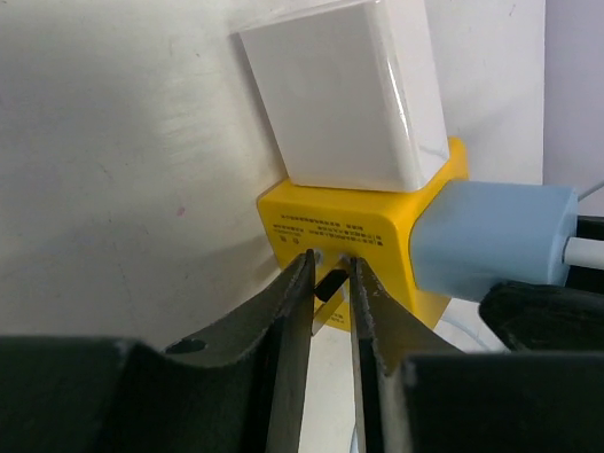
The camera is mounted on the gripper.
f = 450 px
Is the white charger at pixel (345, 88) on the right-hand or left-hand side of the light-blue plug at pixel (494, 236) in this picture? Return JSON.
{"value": "left"}
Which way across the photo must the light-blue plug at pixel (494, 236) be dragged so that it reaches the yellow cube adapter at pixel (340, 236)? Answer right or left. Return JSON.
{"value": "left"}
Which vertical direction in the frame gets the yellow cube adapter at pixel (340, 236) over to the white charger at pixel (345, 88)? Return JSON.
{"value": "up"}
